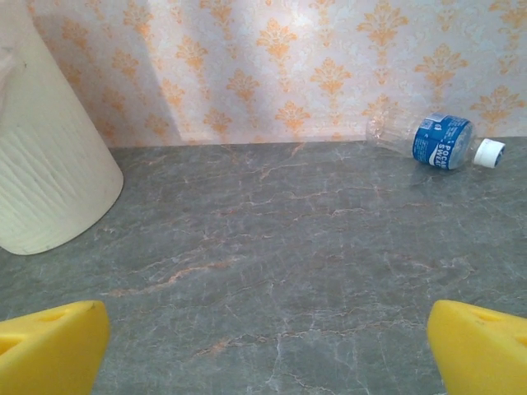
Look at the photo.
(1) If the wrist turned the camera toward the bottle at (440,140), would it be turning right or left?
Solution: right
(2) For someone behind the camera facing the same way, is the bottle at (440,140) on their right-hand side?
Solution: yes
